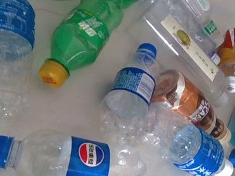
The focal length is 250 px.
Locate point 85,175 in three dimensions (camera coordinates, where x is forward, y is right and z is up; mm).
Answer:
(234, -31, -84)

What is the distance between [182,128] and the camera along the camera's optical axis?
1.081 ft

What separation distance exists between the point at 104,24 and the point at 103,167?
0.560 feet

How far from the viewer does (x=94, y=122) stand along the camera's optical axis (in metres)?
0.320

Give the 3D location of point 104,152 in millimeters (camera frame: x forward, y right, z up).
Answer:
(252, -13, -66)

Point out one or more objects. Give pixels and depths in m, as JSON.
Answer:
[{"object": "blue-label bottle", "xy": [66, 165], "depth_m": 0.231}]

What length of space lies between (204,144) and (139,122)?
3.79 inches

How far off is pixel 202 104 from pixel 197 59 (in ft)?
0.247

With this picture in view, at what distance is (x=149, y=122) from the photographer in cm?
30.6

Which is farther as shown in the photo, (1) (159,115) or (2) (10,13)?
(1) (159,115)

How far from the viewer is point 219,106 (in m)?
0.425

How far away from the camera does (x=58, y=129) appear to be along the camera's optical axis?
292 mm

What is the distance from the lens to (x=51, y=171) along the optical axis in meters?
0.230

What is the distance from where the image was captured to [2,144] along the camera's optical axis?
0.226 meters

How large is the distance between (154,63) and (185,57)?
0.210 ft

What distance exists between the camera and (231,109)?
490mm

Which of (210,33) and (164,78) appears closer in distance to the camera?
(164,78)

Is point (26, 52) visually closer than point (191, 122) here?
Yes
